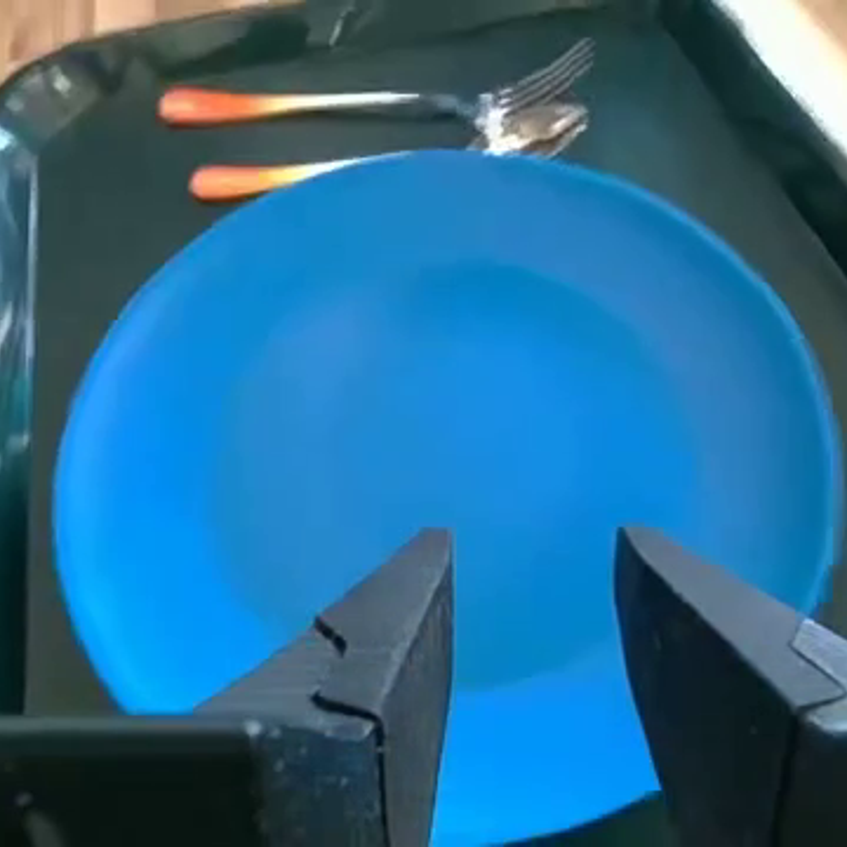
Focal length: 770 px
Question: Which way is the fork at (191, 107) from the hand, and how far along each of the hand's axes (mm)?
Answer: left by 146, up by 71, forward by 300

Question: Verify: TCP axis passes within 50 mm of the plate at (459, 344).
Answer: yes

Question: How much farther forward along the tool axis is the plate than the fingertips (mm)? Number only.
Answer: 180

